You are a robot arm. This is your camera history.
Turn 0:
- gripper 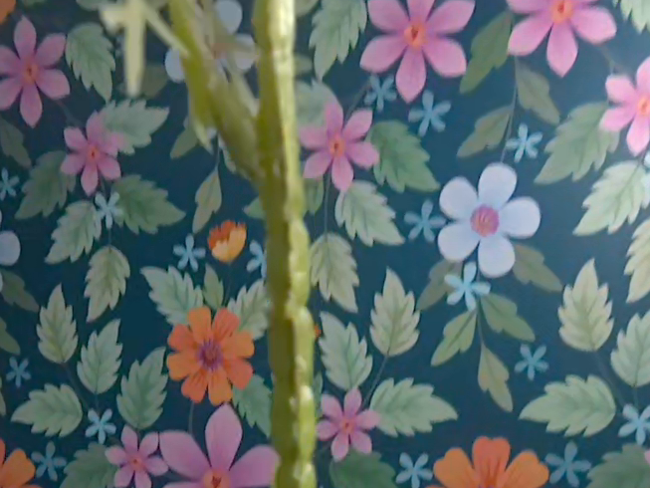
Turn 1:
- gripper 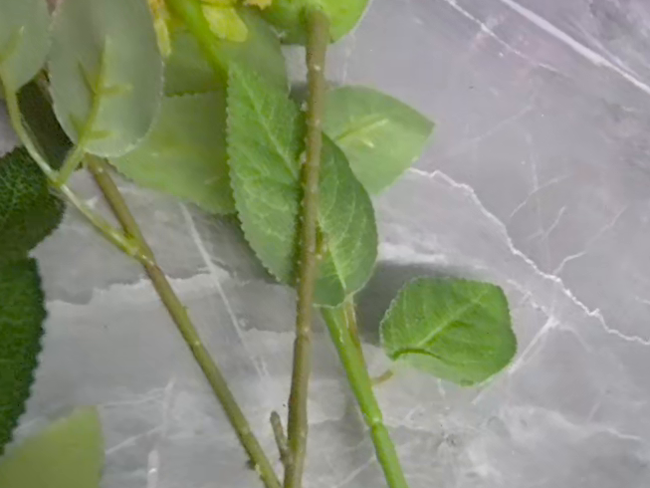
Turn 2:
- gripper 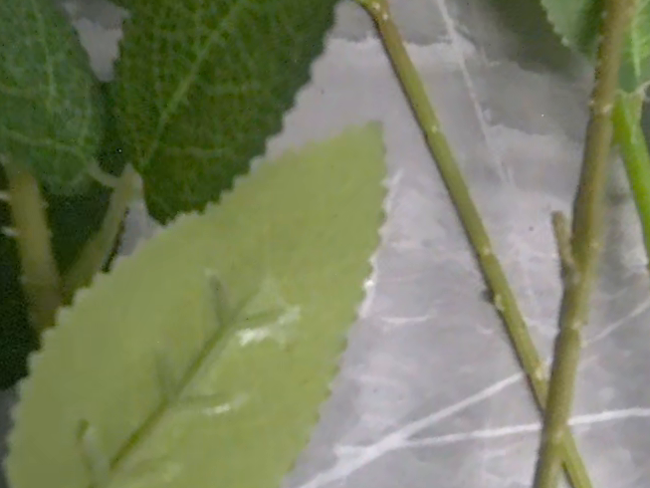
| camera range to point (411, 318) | 12.9 cm |
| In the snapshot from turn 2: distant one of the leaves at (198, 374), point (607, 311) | point (607, 311) |
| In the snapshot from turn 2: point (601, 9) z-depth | 13.6 cm |
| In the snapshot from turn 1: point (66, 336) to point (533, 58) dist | 20.5 cm |
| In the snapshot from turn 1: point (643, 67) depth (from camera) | 30.6 cm |
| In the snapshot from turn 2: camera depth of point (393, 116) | 14.1 cm |
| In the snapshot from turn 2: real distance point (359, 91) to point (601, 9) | 4.7 cm |
